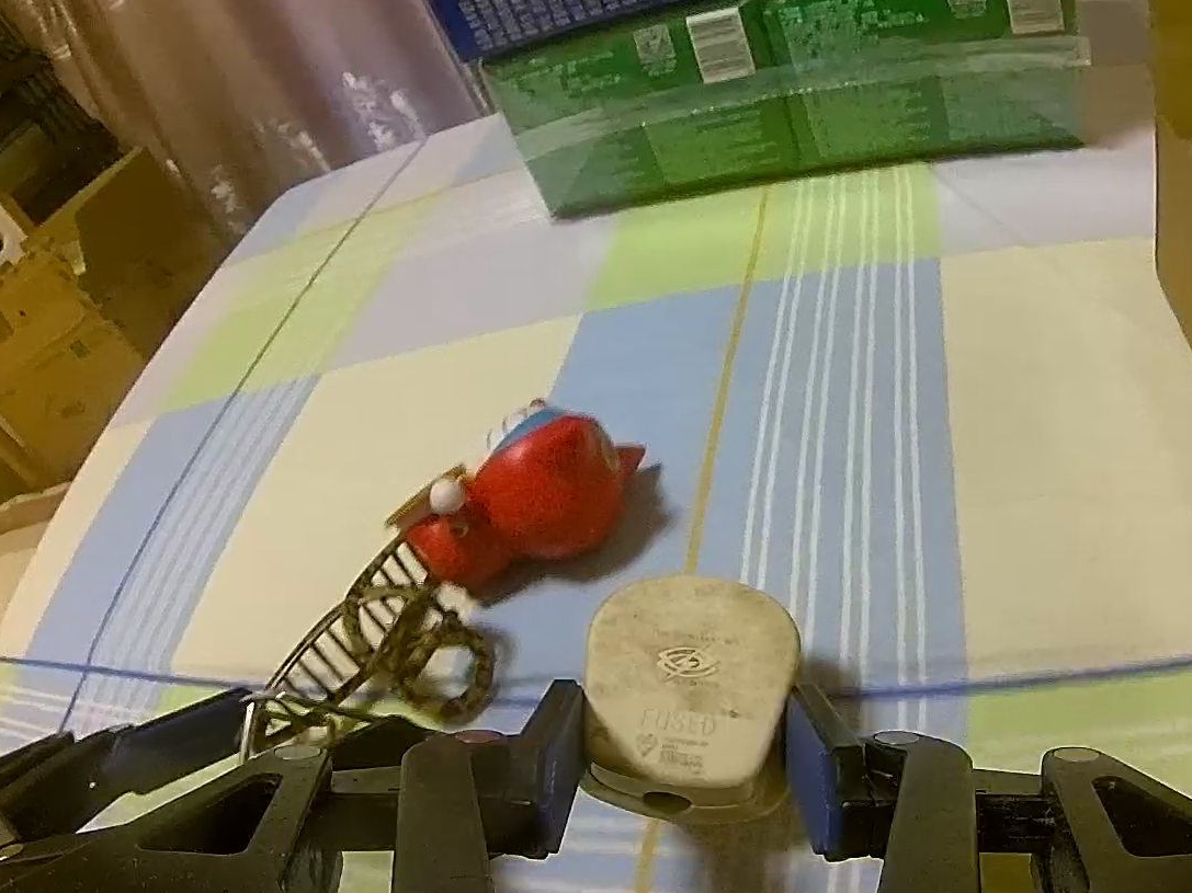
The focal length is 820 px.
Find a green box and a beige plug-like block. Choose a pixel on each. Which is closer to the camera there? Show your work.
Green box: pixel (903, 57), depth ≈ 29.3 cm
Beige plug-like block: pixel (689, 665), depth ≈ 13.5 cm
Compare the depths: 13.5 < 29.3
Closer to the camera: beige plug-like block
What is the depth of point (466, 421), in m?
0.32
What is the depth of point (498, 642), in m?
0.24
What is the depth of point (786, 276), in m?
0.31
